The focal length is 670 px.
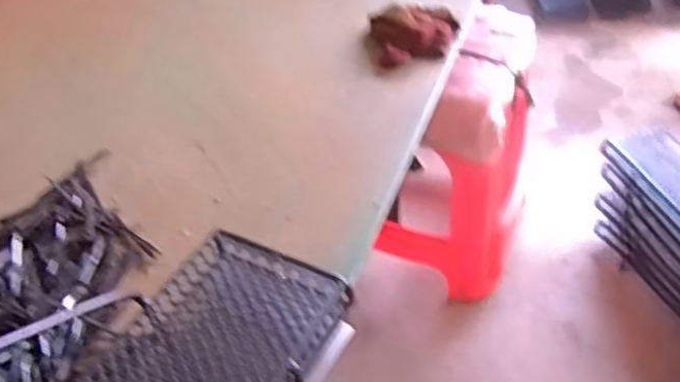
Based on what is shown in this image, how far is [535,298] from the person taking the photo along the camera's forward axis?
1.298 meters

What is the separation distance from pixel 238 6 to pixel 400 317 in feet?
2.112

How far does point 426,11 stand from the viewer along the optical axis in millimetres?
958

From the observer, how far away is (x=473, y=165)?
44.71 inches

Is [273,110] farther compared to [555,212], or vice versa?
[555,212]

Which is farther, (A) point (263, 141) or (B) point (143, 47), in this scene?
(B) point (143, 47)

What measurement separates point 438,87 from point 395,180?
0.177 m

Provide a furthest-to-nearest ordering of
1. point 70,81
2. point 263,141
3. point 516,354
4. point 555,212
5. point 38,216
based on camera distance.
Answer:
point 555,212
point 516,354
point 70,81
point 263,141
point 38,216

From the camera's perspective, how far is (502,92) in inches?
42.57

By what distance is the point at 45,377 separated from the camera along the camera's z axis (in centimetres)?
61.7

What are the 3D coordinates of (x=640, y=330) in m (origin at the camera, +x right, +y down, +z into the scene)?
(0.556, 0.258, 1.197)

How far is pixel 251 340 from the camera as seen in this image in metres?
0.550

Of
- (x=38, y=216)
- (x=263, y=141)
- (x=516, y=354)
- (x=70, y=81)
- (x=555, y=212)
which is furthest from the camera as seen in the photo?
(x=555, y=212)

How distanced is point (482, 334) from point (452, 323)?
0.061 meters

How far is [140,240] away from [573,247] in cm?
91.9

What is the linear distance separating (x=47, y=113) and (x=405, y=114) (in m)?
0.463

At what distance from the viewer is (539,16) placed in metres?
1.859

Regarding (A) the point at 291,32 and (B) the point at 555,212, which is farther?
(B) the point at 555,212

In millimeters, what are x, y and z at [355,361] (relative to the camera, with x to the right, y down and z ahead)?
(30, 313, 1222)

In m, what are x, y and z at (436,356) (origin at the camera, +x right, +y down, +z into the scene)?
(0.182, 0.313, 1.249)

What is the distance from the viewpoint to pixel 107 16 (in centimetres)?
109.7

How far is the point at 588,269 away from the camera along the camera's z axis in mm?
1303

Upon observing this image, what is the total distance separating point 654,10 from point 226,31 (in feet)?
4.488
